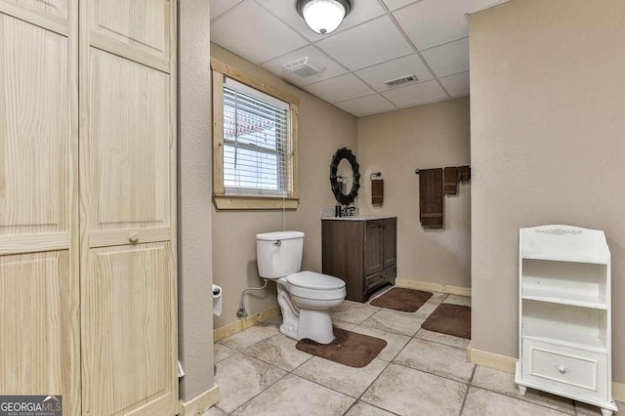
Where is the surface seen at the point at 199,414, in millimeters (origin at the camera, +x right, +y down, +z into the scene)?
(-570, 1044, 1555)

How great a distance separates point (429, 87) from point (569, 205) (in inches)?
78.3

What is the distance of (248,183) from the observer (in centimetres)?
272

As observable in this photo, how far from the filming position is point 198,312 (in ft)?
5.19

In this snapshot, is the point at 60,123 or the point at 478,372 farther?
the point at 478,372

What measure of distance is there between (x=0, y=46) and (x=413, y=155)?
12.2 ft

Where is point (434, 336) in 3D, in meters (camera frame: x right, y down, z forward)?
(0.98, 1.03, 2.47)

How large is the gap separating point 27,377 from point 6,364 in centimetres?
9

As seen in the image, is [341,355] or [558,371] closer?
[558,371]

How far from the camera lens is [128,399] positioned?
1.34 metres

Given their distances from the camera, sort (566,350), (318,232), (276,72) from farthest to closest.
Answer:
(318,232) > (276,72) > (566,350)

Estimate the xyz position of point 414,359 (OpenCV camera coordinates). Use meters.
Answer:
(0.70, 1.04, 2.10)

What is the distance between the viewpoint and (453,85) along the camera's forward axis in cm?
323

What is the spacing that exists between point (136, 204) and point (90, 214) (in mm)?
173

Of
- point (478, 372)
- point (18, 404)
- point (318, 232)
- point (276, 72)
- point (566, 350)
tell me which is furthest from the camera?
point (318, 232)

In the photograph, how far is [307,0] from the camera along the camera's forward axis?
1884 millimetres

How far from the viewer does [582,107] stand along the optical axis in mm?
1731

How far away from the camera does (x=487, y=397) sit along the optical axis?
1.67 meters

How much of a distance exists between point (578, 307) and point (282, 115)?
2687 millimetres

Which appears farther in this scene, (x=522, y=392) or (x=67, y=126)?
(x=522, y=392)

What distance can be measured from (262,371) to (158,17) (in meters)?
2.04

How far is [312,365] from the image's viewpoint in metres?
2.03

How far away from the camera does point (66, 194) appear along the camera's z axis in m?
1.18
